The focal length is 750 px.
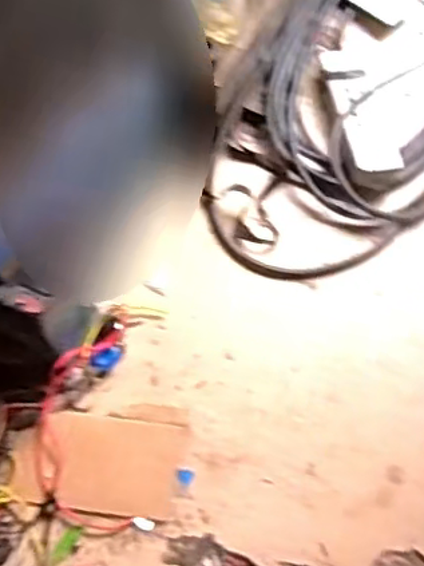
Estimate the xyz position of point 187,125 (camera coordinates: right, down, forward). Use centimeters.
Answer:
(-2.7, -18.0, 84.1)

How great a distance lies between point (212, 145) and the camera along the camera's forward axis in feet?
2.860

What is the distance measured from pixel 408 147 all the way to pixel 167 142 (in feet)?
0.963

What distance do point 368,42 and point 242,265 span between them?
371 mm

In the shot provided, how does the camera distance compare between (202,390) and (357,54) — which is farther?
(357,54)

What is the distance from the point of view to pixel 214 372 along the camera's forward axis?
81.6 cm

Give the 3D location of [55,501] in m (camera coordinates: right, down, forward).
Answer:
(-0.154, 0.214, 0.757)

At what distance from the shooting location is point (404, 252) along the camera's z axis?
0.859 metres

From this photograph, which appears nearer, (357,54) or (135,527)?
(135,527)

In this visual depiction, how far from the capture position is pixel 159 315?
842mm

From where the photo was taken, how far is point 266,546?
2.455ft

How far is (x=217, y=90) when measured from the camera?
2.815 ft

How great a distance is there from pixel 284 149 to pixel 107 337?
0.998 feet

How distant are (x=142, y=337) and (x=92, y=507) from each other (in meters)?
0.181

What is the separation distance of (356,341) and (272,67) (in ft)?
1.175

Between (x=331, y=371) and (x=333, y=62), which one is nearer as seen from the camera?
(x=331, y=371)

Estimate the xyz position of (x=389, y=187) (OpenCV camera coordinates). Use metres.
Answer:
(0.210, -0.113, 0.876)

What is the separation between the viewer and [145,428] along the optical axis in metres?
0.791

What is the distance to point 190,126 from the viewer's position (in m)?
0.844

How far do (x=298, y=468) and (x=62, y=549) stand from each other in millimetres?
245

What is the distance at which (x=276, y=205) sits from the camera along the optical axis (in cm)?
88.2
